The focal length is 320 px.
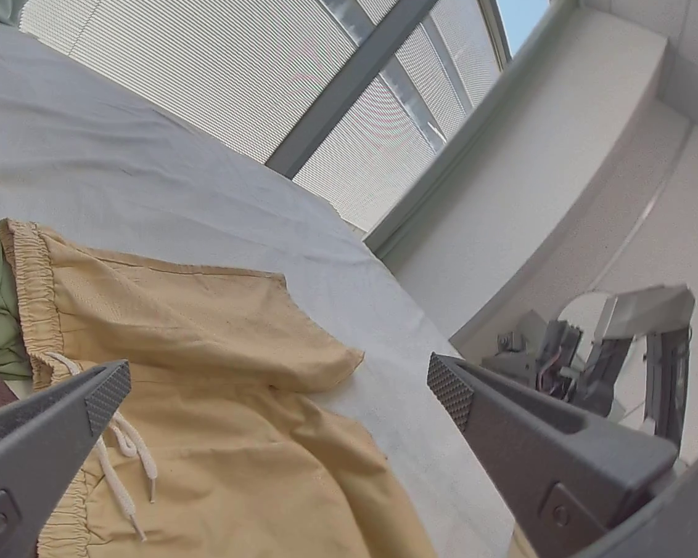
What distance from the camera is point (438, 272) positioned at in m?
2.220

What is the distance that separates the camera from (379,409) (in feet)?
1.790

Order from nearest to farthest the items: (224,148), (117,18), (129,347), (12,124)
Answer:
(129,347)
(12,124)
(117,18)
(224,148)

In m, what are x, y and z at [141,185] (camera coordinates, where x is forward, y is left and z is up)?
(0.456, 0.356, 0.152)

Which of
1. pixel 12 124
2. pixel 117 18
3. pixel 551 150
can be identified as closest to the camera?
pixel 12 124

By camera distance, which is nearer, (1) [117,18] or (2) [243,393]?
(2) [243,393]

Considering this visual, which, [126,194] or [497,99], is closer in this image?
[126,194]

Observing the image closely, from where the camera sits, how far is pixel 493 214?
2.080 metres

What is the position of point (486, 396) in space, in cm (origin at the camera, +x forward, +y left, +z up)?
(8.0, -3.5, -3.0)

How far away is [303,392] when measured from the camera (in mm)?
413

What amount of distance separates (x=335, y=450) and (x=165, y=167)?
609 mm

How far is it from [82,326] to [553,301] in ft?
9.499

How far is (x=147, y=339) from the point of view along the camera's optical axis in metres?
0.227

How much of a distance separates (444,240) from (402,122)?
0.855m

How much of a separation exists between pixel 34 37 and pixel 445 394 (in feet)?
3.853

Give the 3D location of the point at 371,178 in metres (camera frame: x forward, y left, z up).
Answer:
(1.932, -0.153, 0.610)

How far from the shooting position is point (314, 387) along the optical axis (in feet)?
1.383

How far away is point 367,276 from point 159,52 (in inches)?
43.44

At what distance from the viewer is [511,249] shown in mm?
2040

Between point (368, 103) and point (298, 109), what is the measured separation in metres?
0.387

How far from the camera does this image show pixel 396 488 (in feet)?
1.138

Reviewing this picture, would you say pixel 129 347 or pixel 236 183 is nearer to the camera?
pixel 129 347

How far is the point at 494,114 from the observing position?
200.1cm
